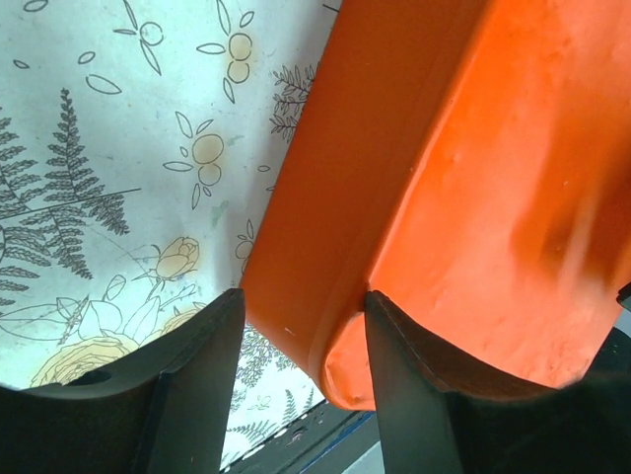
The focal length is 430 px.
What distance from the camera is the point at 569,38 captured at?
147 millimetres

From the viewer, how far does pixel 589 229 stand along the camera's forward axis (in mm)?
200

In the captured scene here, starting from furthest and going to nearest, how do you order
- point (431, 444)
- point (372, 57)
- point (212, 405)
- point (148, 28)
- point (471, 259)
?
point (471, 259) → point (372, 57) → point (148, 28) → point (212, 405) → point (431, 444)

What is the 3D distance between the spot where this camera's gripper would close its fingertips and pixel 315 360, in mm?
24

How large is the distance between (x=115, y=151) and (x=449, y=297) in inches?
5.18

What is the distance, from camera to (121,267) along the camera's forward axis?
0.485 feet

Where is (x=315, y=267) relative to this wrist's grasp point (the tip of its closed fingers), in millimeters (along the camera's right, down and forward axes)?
(4, -10, 3)

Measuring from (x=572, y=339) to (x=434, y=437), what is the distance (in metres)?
0.21

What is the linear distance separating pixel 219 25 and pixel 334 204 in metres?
0.07

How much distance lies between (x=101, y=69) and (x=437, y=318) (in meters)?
0.15

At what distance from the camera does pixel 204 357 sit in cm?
9.0

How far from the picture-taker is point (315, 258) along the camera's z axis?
0.15 meters

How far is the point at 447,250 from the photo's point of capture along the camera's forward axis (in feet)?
0.52

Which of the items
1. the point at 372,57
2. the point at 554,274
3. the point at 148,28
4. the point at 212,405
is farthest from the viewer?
the point at 554,274

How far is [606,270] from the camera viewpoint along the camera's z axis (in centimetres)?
22.0

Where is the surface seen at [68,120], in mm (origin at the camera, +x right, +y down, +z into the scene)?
(-69, -33, 118)

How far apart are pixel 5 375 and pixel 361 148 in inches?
5.47

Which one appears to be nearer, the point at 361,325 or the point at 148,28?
the point at 148,28

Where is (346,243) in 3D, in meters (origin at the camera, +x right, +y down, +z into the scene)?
(0.011, 0.002, 0.145)

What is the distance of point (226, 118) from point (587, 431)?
142mm

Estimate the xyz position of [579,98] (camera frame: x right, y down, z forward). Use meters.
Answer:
(0.101, -0.053, 0.162)

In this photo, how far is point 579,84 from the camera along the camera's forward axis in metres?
0.16

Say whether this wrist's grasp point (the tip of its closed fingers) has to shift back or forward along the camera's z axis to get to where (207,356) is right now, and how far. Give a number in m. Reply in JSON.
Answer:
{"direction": "back", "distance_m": 0.057}

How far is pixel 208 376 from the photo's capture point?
93 millimetres

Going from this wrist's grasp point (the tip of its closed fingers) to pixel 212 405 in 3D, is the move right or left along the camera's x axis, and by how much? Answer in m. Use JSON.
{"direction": "left", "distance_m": 0.020}

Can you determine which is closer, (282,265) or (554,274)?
(282,265)

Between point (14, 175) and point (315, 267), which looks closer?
point (14, 175)
